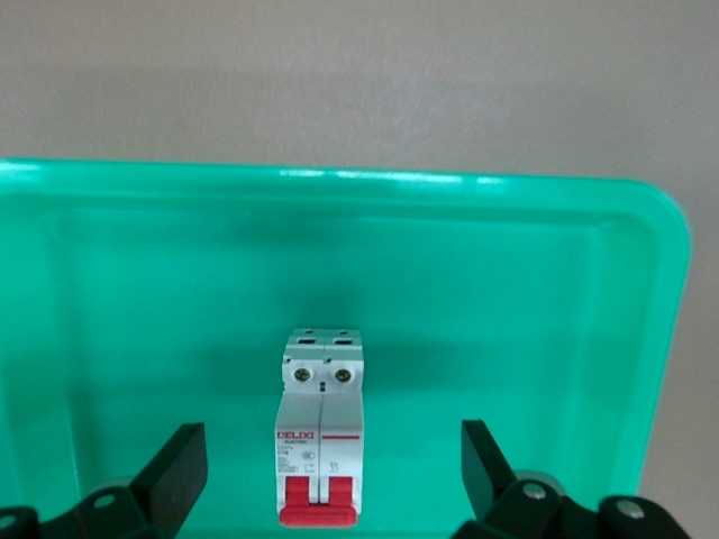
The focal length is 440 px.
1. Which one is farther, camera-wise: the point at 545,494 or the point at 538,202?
the point at 538,202
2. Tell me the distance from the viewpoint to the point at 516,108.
about 0.208 meters
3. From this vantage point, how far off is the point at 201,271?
about 0.221 meters
